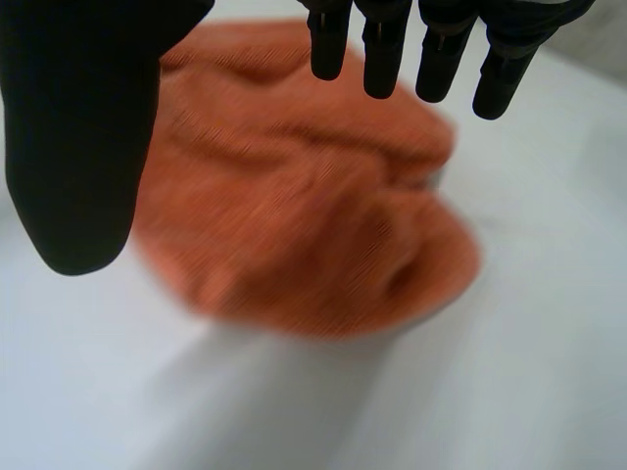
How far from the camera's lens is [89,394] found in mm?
235

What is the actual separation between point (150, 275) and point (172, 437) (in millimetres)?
108

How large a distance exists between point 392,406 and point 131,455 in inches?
6.28

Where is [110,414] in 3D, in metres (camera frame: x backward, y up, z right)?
(-0.231, -0.111, -0.121)

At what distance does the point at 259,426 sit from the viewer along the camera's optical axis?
23.5 cm

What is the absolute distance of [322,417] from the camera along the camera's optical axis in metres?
0.24

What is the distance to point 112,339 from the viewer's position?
0.25m

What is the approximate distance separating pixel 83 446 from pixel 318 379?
143mm

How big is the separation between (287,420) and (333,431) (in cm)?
2.9

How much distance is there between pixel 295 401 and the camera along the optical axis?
24.3cm

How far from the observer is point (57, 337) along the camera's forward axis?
25.0 centimetres

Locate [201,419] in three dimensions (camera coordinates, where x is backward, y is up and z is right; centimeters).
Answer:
(-23.4, -11.5, -6.6)

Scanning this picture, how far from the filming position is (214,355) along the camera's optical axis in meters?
0.25

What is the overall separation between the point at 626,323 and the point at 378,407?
0.697 feet

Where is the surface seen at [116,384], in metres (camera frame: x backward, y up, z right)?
(-0.239, -0.095, -0.121)

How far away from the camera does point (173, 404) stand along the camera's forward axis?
0.24m

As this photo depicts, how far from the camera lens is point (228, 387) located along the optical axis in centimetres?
24.4

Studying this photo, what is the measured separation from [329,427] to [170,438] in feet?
0.31
